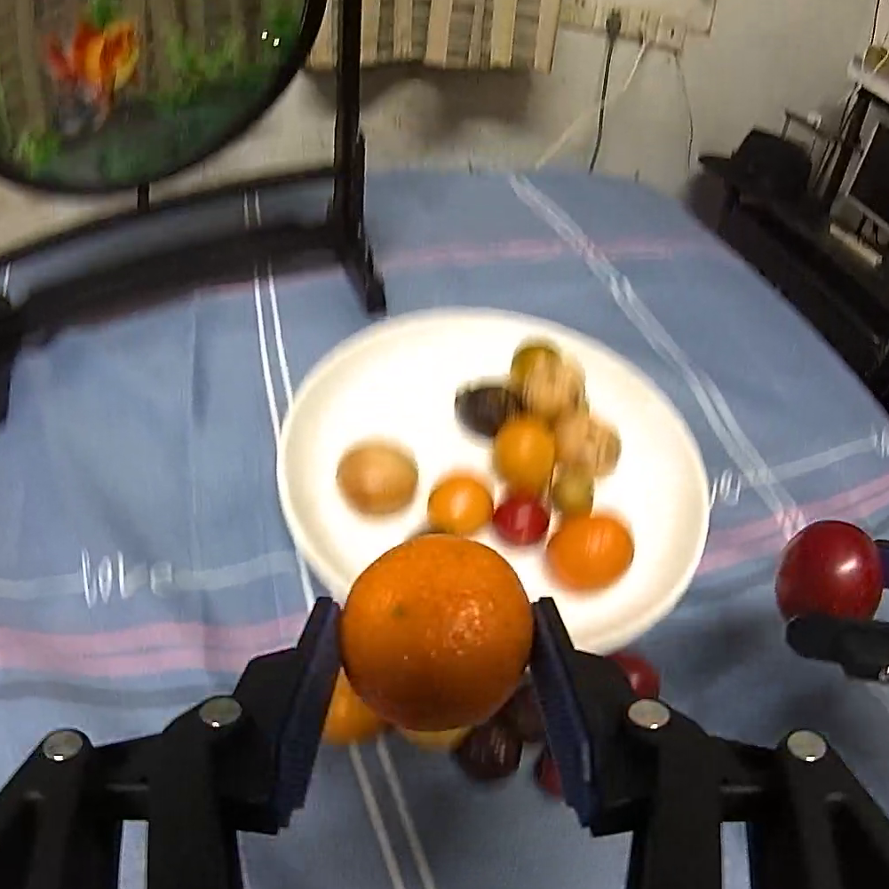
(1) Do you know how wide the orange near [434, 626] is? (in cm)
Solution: about 4.0 centimeters
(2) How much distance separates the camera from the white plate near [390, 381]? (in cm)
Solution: about 36.2 centimeters
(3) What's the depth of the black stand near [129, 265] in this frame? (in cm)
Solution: about 38.2 centimeters
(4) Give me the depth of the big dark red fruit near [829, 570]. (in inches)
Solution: about 5.5 inches
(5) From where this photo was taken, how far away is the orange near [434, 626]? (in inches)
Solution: about 4.1 inches
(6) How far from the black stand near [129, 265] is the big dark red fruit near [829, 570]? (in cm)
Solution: about 49.5 centimeters
